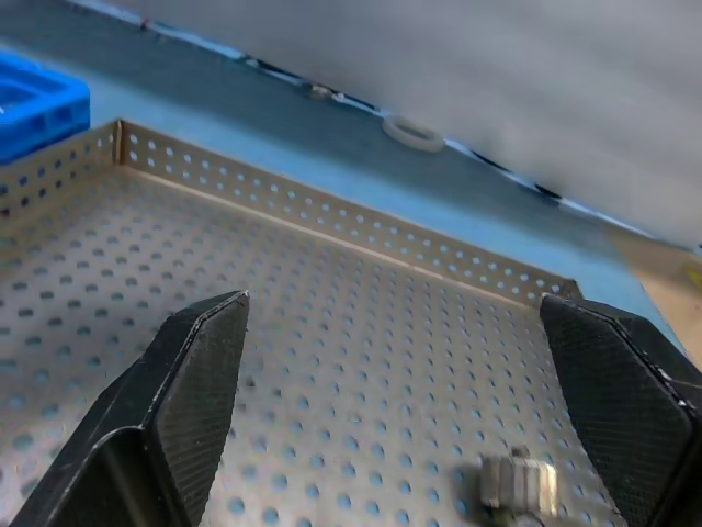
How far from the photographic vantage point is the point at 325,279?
32.0 cm

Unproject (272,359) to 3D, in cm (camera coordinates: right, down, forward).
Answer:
(-4.2, 5.3, 24.7)

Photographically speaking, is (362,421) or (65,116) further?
(65,116)

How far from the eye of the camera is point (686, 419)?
60 millimetres

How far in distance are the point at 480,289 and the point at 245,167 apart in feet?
0.728

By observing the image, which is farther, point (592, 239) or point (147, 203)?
point (592, 239)

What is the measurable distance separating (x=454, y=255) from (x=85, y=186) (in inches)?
11.32

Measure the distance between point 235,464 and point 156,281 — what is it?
12.1 centimetres

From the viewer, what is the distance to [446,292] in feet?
1.170

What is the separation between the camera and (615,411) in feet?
0.241

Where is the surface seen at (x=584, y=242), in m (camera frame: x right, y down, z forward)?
(0.305, -0.030, 0.554)

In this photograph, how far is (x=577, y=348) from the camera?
8.7 centimetres

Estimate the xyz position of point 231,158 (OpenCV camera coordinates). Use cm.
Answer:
(-9.0, -8.4, 34.2)

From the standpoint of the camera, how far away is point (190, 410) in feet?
0.224

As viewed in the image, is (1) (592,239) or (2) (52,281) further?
(1) (592,239)

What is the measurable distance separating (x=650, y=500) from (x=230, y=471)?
168mm

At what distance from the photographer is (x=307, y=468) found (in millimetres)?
203

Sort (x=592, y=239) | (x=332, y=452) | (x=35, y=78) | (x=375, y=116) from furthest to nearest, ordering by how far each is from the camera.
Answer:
(x=375, y=116) → (x=592, y=239) → (x=35, y=78) → (x=332, y=452)

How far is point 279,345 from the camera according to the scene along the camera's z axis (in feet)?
0.841

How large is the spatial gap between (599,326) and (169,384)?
74 millimetres

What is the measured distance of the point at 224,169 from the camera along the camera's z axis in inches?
13.59

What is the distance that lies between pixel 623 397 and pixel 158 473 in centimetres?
7.3

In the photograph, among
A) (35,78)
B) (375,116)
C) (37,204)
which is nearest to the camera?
(37,204)
